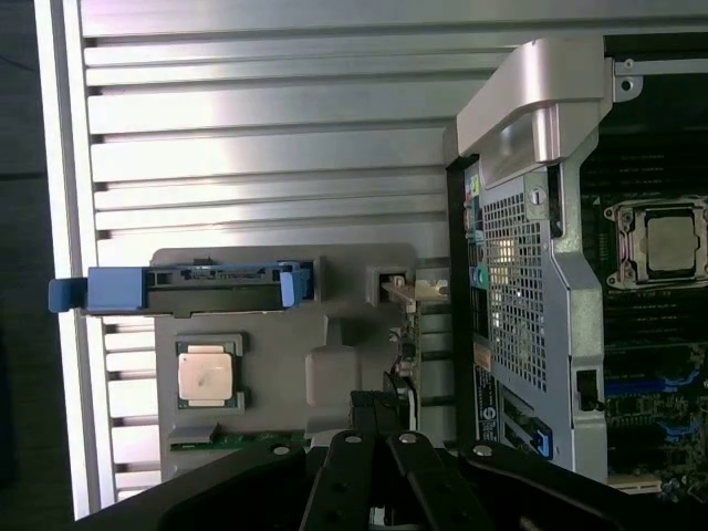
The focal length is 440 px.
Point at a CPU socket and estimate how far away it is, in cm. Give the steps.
Location: (662, 237)
Endpoints: (655, 200), (658, 287)
Size in the image = √((658 - 655)² + (287 - 200)²) = 87 px
True size ≈ 7.1 cm
Depth = focal length · true size / size in the image = 440 · 7.1 / 87 = 35.9 cm
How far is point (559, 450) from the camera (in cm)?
22.0
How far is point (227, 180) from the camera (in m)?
0.369
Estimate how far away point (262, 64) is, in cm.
36.7
